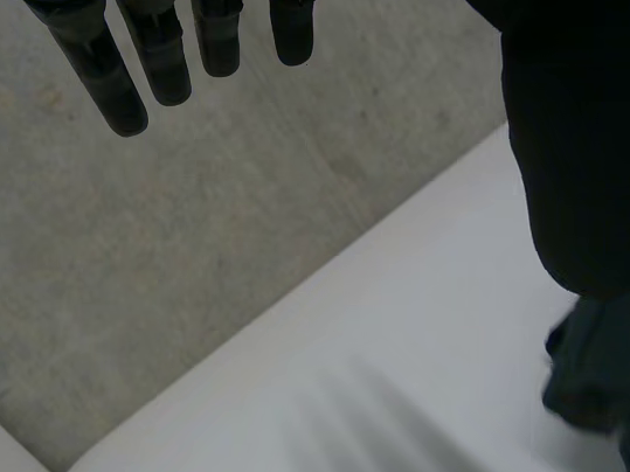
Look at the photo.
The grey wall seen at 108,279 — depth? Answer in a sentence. It's 62.7 centimetres away.
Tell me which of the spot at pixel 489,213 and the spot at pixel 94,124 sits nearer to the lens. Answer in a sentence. It looks like the spot at pixel 489,213 is nearer.
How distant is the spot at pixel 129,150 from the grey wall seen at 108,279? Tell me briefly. About 18.1 centimetres, straight-line.
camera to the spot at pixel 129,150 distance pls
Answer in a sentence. The spot at pixel 129,150 sits about 61.7 centimetres away.
